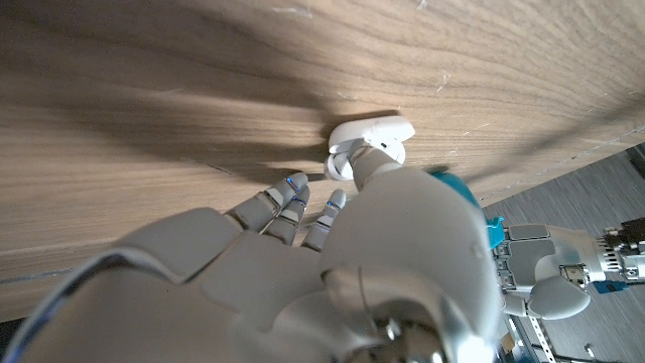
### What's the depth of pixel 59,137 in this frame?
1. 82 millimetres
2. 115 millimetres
1. 82 millimetres

